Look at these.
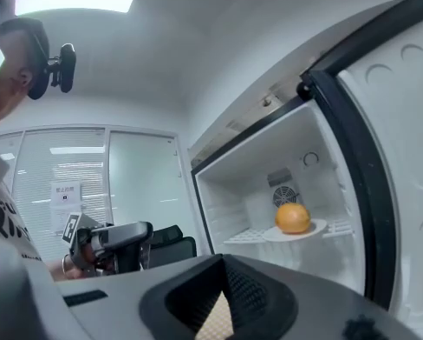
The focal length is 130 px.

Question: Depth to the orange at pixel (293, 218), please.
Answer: From the lens, the orange at pixel (293, 218) is about 228 millimetres away.

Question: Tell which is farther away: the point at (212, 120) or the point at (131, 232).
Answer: Of the two, the point at (212, 120) and the point at (131, 232), the farther is the point at (212, 120).

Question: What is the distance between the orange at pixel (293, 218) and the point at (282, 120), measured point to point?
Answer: The distance separating the orange at pixel (293, 218) and the point at (282, 120) is roughly 196 millimetres.

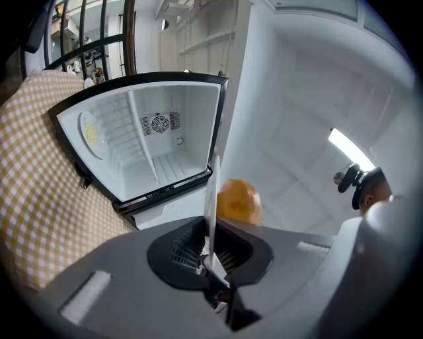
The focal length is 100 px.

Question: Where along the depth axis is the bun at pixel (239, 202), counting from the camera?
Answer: The bun at pixel (239, 202) sits 119 millimetres from the camera.

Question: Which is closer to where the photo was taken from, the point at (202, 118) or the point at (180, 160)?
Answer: Between the point at (202, 118) and the point at (180, 160), the one that comes first in depth is the point at (202, 118).

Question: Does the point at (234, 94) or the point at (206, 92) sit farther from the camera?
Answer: Depth comparison of the point at (234, 94) and the point at (206, 92): the farther is the point at (234, 94).

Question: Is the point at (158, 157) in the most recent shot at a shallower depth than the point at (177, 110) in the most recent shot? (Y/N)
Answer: N

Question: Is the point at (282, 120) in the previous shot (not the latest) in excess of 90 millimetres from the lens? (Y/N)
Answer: Y

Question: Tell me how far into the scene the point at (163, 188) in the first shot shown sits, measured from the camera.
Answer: The point at (163, 188) in the first shot shown has a depth from the camera of 1534 millimetres.

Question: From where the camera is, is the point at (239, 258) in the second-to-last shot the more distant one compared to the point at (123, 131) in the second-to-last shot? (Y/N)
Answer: N

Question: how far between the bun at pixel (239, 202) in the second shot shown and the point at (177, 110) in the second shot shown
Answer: The distance of the bun at pixel (239, 202) in the second shot shown from the point at (177, 110) in the second shot shown is about 464 millimetres.

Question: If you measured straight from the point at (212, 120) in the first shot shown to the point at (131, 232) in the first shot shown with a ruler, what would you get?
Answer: In the real scene, the point at (212, 120) in the first shot shown and the point at (131, 232) in the first shot shown are separated by 1508 millimetres, point to point.

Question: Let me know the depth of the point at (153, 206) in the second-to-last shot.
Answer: The point at (153, 206) in the second-to-last shot is at a depth of 1388 millimetres.

